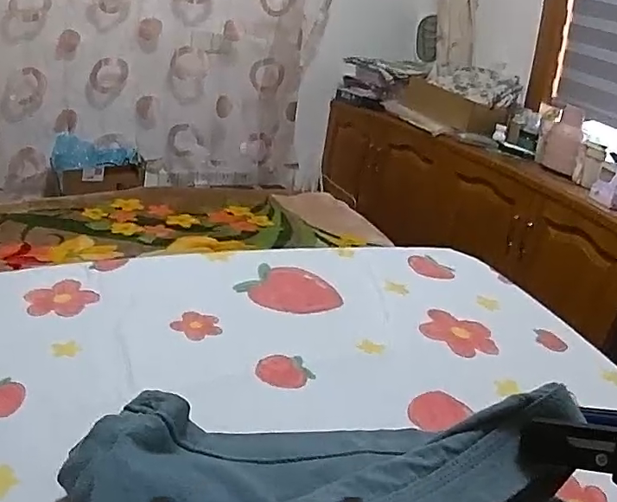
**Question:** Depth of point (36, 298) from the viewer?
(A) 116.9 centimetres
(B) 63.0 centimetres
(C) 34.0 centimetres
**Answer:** C

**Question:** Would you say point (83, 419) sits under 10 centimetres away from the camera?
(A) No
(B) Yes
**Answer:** A

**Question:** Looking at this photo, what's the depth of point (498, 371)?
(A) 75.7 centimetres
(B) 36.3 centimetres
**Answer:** B

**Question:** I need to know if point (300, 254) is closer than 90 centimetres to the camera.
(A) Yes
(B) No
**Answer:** A

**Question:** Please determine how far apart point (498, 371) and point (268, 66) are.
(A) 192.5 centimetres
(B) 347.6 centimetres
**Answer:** A

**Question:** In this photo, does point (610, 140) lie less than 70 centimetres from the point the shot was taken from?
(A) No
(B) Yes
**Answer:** A

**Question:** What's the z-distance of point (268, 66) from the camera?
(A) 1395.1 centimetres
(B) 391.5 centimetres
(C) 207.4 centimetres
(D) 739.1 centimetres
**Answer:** C

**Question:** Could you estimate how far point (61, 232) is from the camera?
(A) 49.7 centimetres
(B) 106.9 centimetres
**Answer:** B

